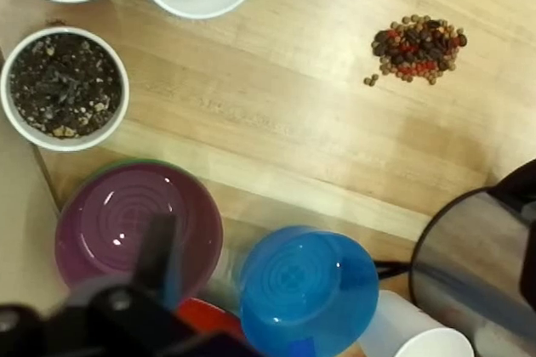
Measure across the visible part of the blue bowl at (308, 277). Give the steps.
Real size ≈ 11.6 cm
Edges: (241, 296), (377, 296)
Apparent size = 377 - 241 = 136 px
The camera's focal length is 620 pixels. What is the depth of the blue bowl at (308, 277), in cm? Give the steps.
Depth = focal length × real size / apparent size = 620 × 11.6 / 136 = 52.9 cm
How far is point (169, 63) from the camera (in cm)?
46.9
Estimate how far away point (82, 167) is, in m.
0.472
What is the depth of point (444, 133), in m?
0.550
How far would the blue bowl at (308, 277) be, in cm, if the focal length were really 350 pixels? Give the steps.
Depth = focal length × real size / apparent size = 350 × 11.6 / 136 = 29.9 cm
